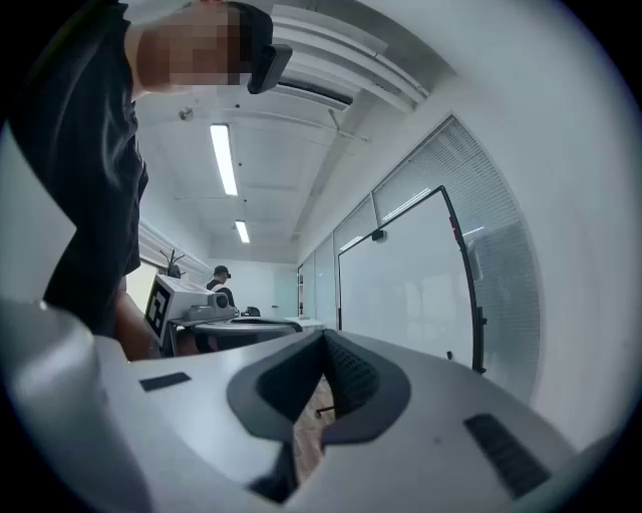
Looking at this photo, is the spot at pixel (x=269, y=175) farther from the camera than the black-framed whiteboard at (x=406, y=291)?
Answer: yes
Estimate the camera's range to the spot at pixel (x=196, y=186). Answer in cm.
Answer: 257.5
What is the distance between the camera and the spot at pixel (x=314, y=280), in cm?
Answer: 355.2
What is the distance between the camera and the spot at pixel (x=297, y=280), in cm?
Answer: 505.4
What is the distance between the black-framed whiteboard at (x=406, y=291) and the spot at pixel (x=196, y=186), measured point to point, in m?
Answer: 4.098
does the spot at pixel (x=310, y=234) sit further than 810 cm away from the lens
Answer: no
